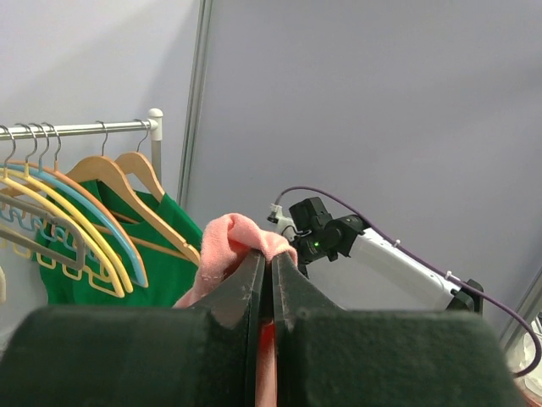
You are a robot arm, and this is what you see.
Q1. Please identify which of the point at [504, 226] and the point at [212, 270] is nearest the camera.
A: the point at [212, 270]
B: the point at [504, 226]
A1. A

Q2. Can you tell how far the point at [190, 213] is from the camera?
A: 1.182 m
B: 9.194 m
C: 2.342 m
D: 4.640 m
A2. A

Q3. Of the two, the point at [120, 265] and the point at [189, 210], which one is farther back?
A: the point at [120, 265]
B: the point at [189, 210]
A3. B

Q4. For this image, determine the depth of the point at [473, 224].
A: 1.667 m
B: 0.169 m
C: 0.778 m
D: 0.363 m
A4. C

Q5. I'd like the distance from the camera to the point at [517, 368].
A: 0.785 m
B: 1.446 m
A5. A

